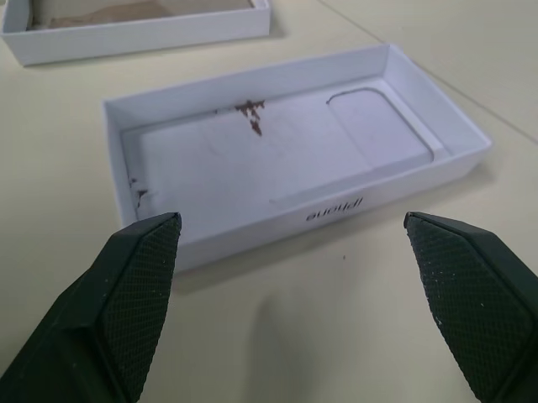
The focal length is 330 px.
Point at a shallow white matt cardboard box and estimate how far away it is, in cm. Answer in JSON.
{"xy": [266, 154], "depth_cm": 21.6}
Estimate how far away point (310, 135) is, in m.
0.228
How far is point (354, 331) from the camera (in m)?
0.148
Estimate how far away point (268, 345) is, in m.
0.145
